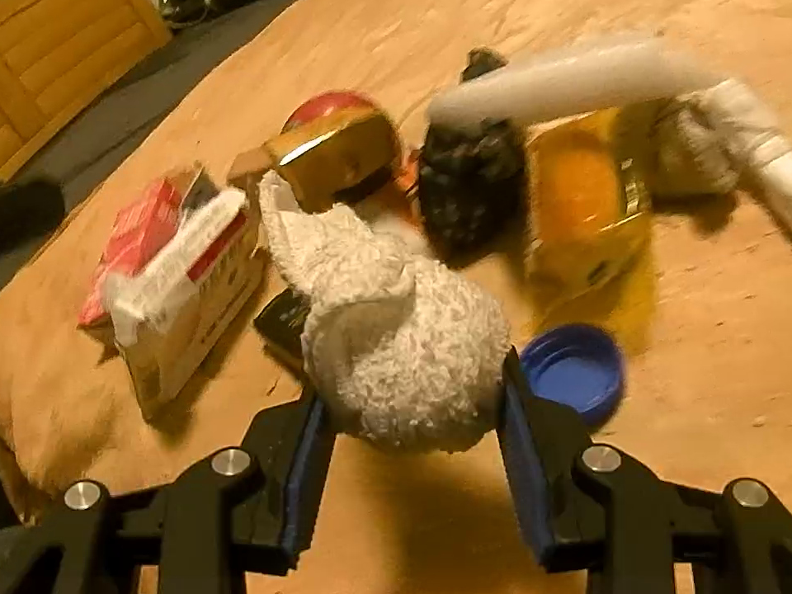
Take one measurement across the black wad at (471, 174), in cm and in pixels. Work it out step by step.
True size ≈ 5.8 cm
Edge pixels: (469, 133), (475, 250)
Apparent size = √((475 - 469)² + (250 - 133)²) = 117 px
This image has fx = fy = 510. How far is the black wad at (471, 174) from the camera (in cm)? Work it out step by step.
Depth = focal length · true size / apparent size = 510 · 5.8 / 117 = 25.3 cm
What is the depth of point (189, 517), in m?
0.065
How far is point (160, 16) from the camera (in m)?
1.715
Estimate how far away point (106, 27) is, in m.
1.483
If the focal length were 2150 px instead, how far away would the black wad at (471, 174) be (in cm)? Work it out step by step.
Depth = focal length · true size / apparent size = 2150 · 5.8 / 117 = 106.6 cm
